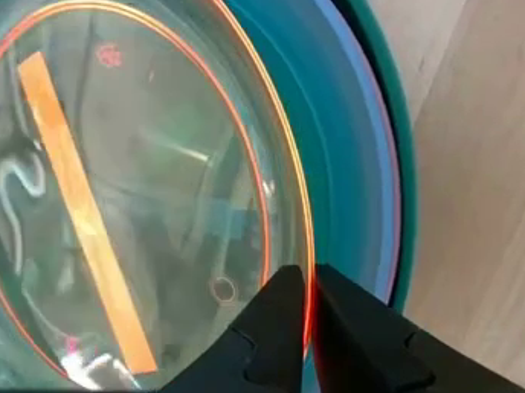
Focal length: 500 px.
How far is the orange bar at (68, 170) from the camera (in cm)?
15.5
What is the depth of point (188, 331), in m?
0.15
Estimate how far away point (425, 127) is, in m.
0.18
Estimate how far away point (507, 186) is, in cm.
17.2
